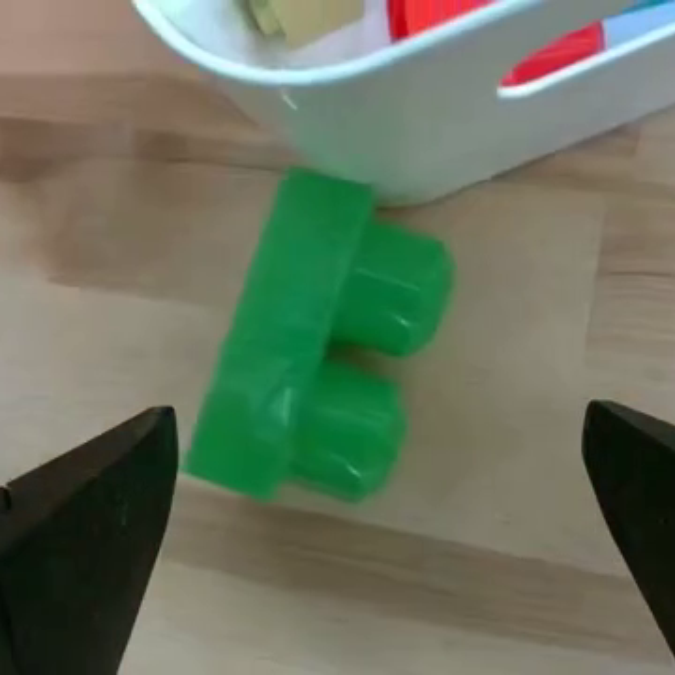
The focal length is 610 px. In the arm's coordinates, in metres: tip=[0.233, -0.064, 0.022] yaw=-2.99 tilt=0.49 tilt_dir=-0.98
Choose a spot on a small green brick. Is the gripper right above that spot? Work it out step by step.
Small green brick: pixel (312, 342)
Spot straight below the gripper: (412, 429)
Offset right in the image: about -0.018 m
Offset up in the image: about 0.018 m
Image right, in the arm's axes = (cos(yaw), sin(yaw)) = (cos(-2.99), sin(-2.99)) = (-0.989, -0.151)
Image up, in the arm's axes = (-sin(yaw), cos(yaw)) = (0.151, -0.989)
Move = offset right * image right + offset up * image up = -0.018 * (-0.989, -0.151) + 0.018 * (0.151, -0.989) = (0.021, -0.015) m
Target = tip + move = (0.233, -0.064) + (0.021, -0.015) = (0.254, -0.079) m
Length of the move = sqrt(0.021^2 + (-0.015)^2) = 0.026 m
Lined up (within 0.02 m)? 0.026 >= 0.02, so no
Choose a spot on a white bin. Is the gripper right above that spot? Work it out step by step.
White bin: pixel (494, 85)
Spot straight below the gripper: (412, 429)
Offset right in the image: about 0.018 m
Offset up in the image: about 0.053 m
Image right, in the arm's axes = (cos(yaw), sin(yaw)) = (cos(-2.99), sin(-2.99)) = (-0.989, -0.151)
Image up, in the arm's axes = (-sin(yaw), cos(yaw)) = (0.151, -0.989)
Move = offset right * image right + offset up * image up = 0.018 * (-0.989, -0.151) + 0.053 * (0.151, -0.989) = (-0.010, -0.055) m
Target = tip + move = (0.233, -0.064) + (-0.010, -0.055) = (0.223, -0.119) m
Length of the move = sqrt((-0.010)^2 + (-0.055)^2) = 0.056 m
Lined up (within 0.02 m)? 0.056 >= 0.02, so no
